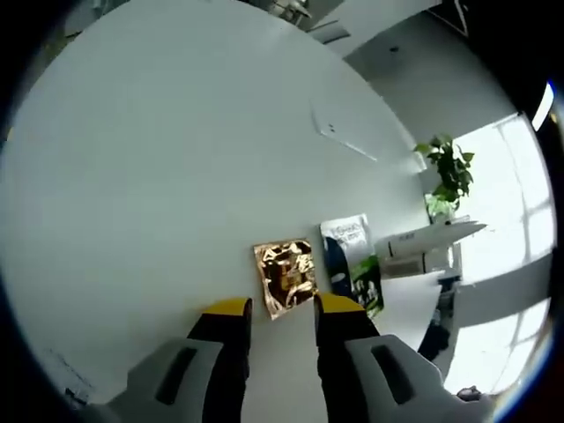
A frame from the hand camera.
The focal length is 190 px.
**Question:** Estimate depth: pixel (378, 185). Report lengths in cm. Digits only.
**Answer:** 34

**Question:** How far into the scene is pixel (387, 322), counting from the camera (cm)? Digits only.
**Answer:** 26

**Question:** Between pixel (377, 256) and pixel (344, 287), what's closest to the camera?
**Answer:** pixel (344, 287)

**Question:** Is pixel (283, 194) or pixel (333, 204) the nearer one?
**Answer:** pixel (283, 194)

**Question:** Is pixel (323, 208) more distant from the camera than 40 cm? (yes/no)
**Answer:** no

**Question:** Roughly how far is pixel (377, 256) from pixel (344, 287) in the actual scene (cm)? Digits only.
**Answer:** 9

